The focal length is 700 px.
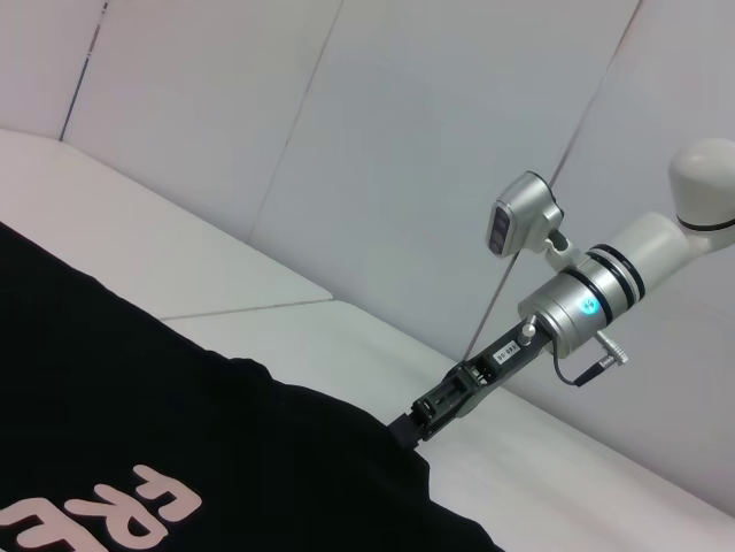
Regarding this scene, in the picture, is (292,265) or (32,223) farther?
(292,265)

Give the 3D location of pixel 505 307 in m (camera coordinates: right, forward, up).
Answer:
(0.175, 0.840, -0.034)

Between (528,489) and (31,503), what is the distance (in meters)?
0.404

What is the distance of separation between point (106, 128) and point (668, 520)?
35.16 inches

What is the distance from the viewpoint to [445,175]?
85.9cm

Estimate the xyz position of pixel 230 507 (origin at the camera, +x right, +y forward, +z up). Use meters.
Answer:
(-0.071, 0.388, -0.126)

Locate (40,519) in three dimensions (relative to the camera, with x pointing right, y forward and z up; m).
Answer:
(-0.147, 0.325, -0.110)

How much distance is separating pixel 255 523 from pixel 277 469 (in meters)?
0.059

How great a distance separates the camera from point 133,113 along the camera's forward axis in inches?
40.53

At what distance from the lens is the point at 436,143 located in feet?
2.821

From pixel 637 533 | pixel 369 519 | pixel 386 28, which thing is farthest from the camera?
pixel 386 28

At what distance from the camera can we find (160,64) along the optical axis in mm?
1005

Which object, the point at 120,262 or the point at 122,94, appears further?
the point at 122,94

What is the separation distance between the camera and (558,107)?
802 mm

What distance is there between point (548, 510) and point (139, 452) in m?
0.340

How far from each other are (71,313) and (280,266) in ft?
1.413

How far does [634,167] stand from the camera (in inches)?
30.63

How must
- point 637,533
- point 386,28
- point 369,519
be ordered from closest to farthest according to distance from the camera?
1. point 369,519
2. point 637,533
3. point 386,28

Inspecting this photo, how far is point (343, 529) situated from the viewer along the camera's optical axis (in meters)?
0.410

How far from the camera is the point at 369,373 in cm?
70.1

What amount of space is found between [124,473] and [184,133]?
705 millimetres

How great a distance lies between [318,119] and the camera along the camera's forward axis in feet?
3.016
